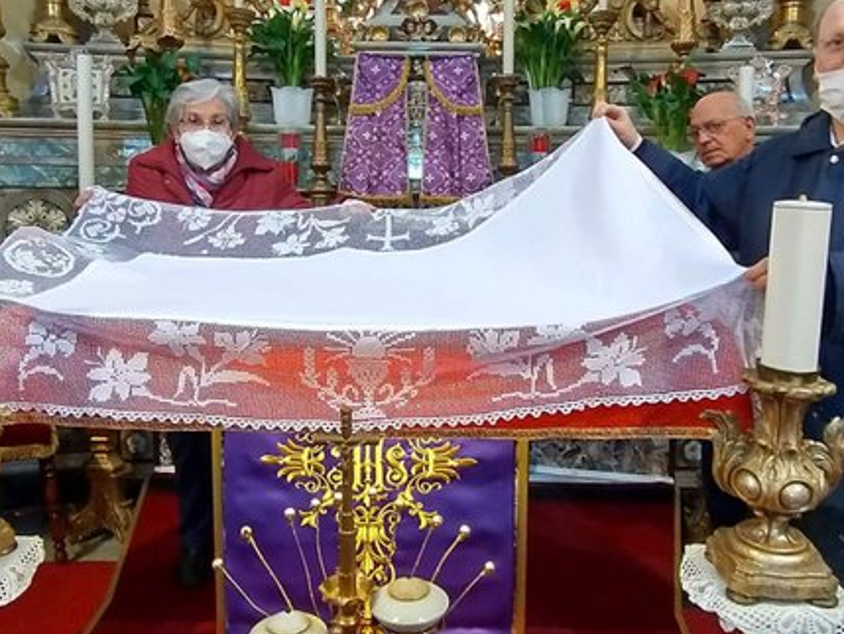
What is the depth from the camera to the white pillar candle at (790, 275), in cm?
77.7
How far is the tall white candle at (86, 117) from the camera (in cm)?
211.8
